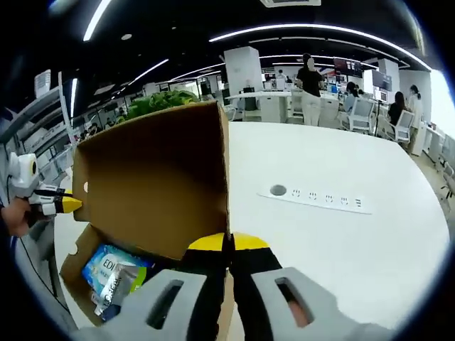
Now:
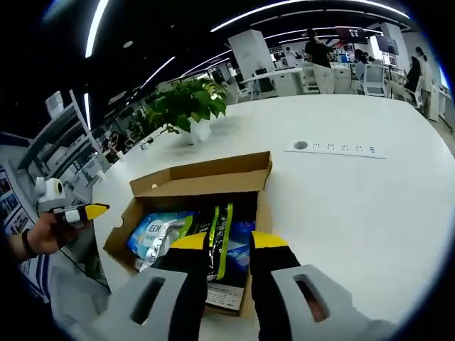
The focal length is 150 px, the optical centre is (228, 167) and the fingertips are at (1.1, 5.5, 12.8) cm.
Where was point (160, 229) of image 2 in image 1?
[114, 268]
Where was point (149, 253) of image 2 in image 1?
[103, 294]
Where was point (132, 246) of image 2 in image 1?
[87, 276]
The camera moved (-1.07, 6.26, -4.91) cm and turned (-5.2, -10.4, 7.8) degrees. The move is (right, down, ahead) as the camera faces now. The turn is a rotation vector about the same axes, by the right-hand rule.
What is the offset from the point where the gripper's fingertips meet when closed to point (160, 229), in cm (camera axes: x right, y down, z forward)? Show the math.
Same point in image 1: (114, 268)
Lens distortion: too large to triangulate
Depth by eye ≈ 25.0 cm
Right of the camera ≈ -13.1 cm
Down from the camera ≈ 11.9 cm
Offset = (right, down, depth) − fingertips = (-13.1, 11.9, 25.0) − (1.1, 5.5, 12.8) = (-14.2, 6.4, 12.2) cm
Between the fingers? no
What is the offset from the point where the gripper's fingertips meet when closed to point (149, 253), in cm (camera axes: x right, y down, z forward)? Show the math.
Same point in image 1: (103, 294)
Lens distortion: too large to triangulate
Depth by eye ≈ 19.4 cm
Right of the camera ≈ -13.0 cm
Down from the camera ≈ 14.3 cm
Offset = (right, down, depth) − fingertips = (-13.0, 14.3, 19.4) − (1.1, 5.5, 12.8) = (-14.1, 8.8, 6.6) cm
Between the fingers? no
